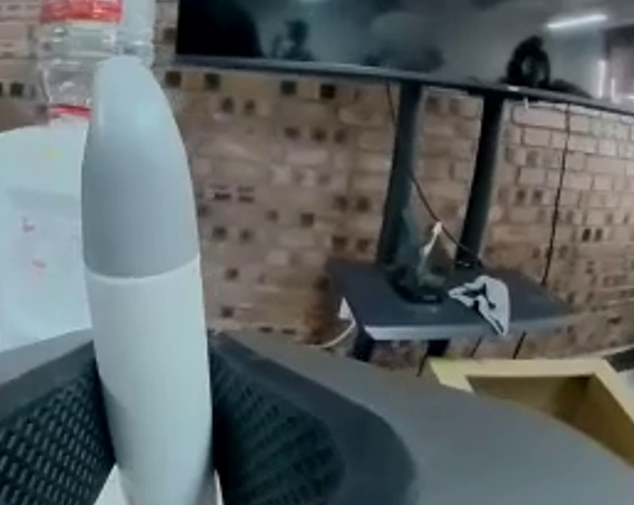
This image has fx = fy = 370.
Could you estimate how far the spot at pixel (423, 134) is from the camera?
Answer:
The spot at pixel (423, 134) sits about 1.114 m away.
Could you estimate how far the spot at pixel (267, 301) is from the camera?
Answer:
The spot at pixel (267, 301) sits about 1.195 m away.
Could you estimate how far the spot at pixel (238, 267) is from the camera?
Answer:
The spot at pixel (238, 267) sits about 1.129 m away.
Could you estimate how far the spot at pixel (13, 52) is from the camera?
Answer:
The spot at pixel (13, 52) sits about 0.719 m away.
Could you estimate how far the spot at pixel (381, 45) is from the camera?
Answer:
The spot at pixel (381, 45) sits about 0.609 m away.
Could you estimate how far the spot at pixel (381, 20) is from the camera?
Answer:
The spot at pixel (381, 20) sits about 0.593 m away.
